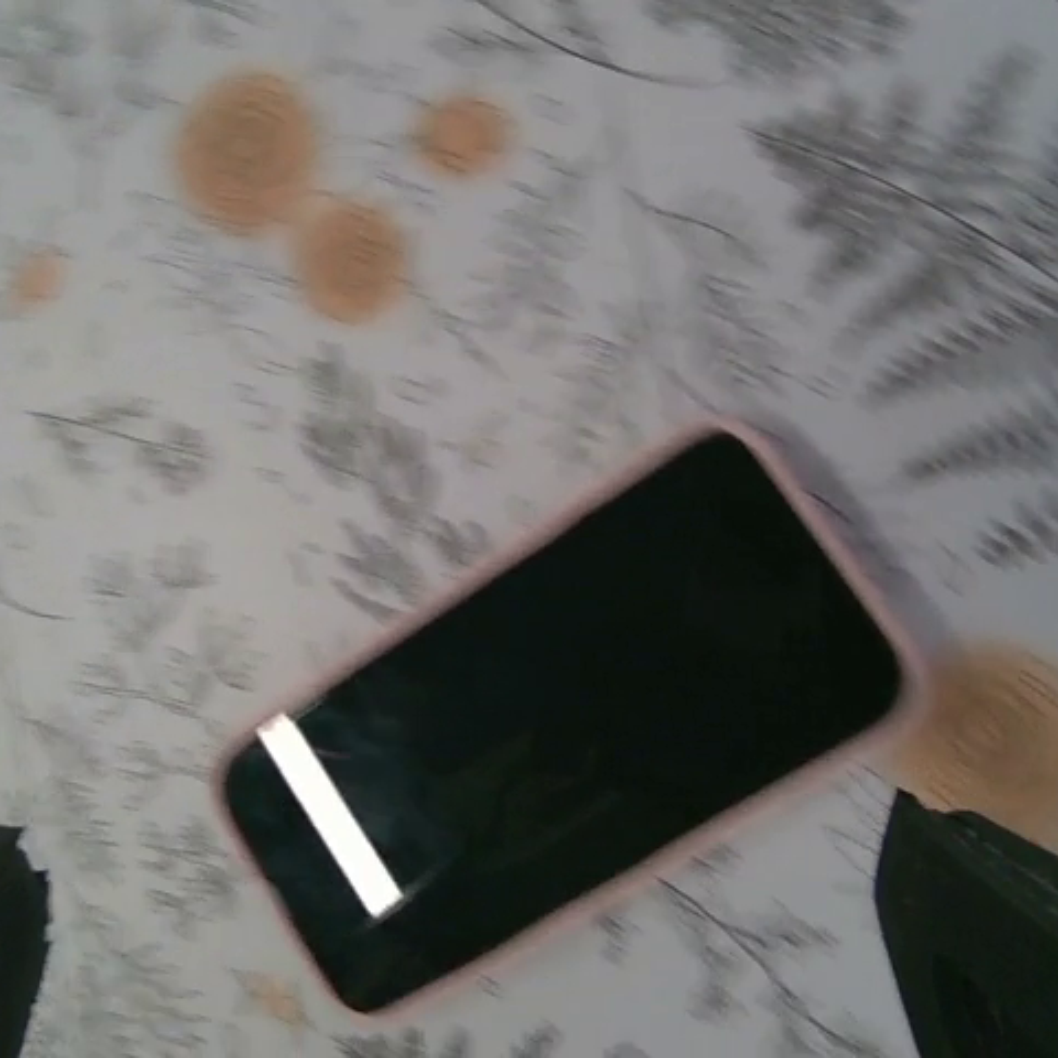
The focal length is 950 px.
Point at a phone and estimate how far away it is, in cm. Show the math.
Position in the image: (660, 660)
Endpoints: (286, 910), (837, 545)
Size in pixels = sqrt((837 - 286)^2 + (910 - 545)^2) = 661 px
Actual size ≈ 14.7 cm
Distance from the camera = focal length * actual size / size in pixels = 950 * 14.7 / 661 = 21.1 cm
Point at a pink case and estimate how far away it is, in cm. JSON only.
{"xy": [492, 567], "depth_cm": 21.8}
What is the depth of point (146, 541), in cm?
24.2
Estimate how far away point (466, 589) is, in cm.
21.2
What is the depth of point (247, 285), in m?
0.233
